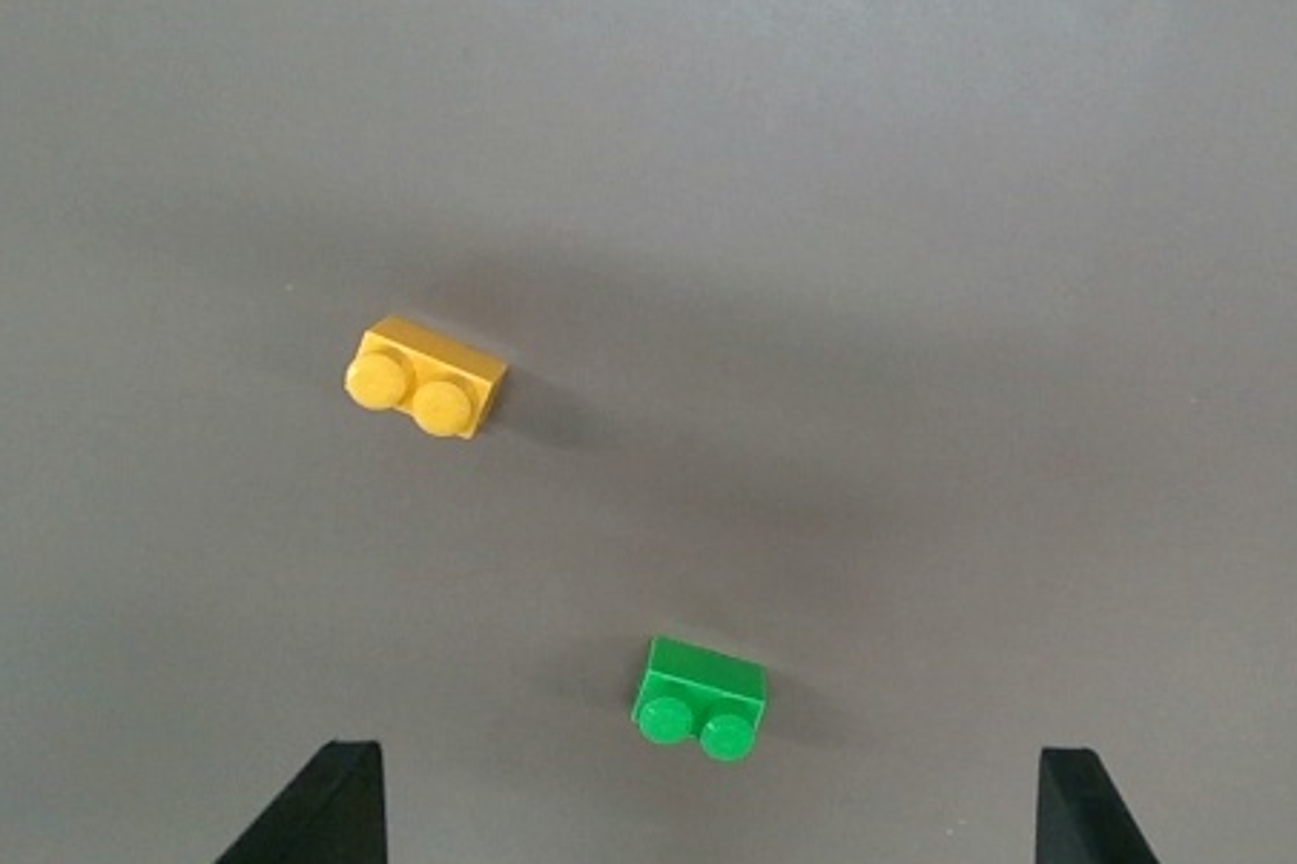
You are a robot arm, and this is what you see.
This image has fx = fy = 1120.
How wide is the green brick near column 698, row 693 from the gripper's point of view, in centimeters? 6.4 centimeters.
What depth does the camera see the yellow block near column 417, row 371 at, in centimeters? 51.5 centimeters.
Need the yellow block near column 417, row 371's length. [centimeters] 6.4 centimeters.
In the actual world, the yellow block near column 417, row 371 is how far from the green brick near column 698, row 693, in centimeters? 21.2 centimeters.
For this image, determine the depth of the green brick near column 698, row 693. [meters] 0.561 meters.
